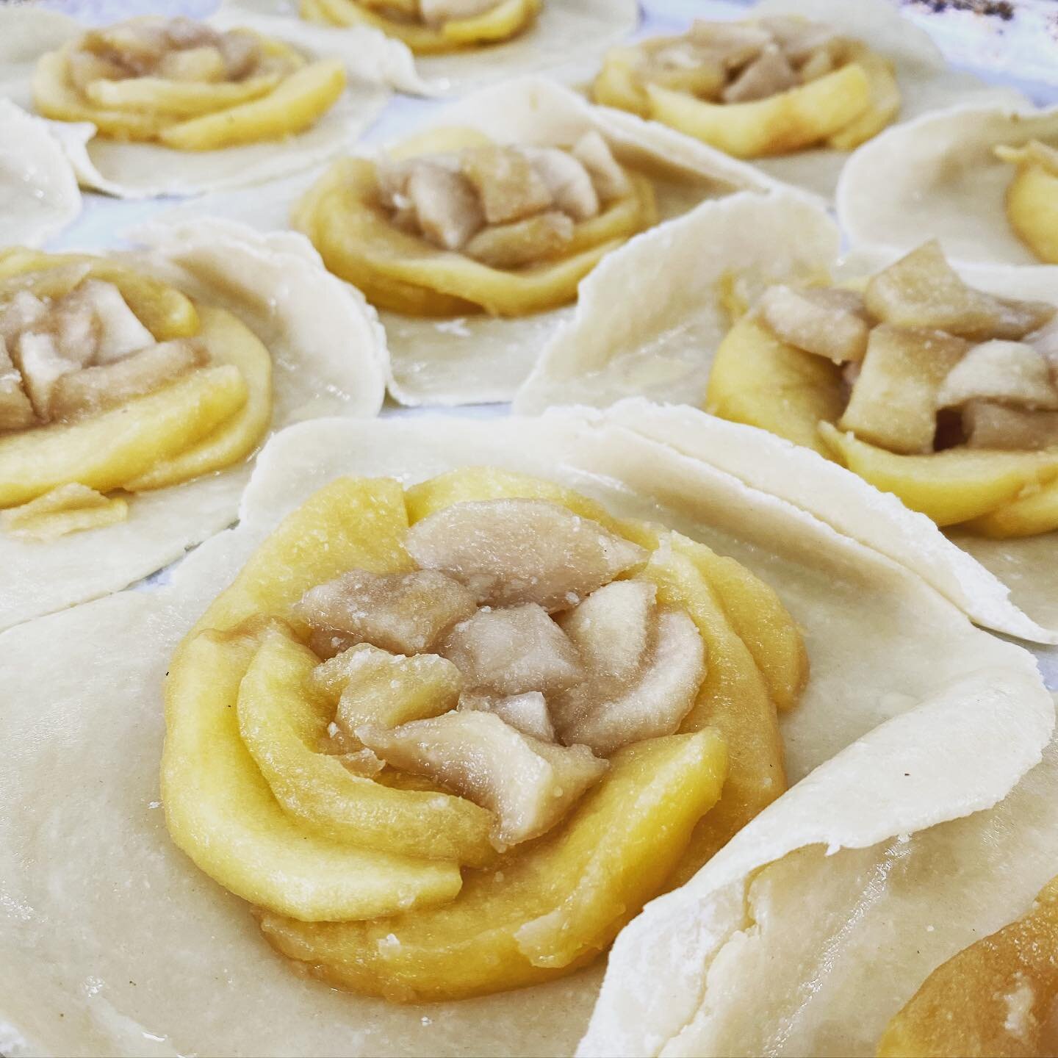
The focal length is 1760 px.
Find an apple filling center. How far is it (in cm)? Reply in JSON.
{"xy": [502, 658], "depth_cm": 25.4}
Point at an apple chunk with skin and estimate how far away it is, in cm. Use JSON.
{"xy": [491, 768], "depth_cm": 23.8}
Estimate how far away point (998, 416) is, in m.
0.313
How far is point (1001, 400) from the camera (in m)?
0.316
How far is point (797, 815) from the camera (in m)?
0.219
